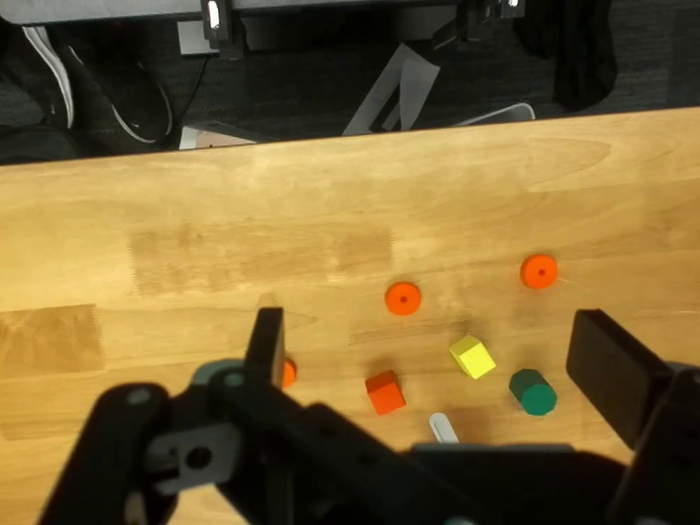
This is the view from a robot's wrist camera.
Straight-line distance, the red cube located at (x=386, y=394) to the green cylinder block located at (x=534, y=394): 16 centimetres.
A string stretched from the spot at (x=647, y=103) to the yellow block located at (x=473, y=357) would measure 107 centimetres.
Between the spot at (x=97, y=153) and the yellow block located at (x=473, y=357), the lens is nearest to the yellow block located at (x=473, y=357).
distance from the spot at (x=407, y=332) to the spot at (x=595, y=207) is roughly 23 centimetres
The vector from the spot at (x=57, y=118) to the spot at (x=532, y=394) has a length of 110 centimetres.
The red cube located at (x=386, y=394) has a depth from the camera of 57 centimetres.
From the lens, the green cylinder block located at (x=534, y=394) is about 58 centimetres away.
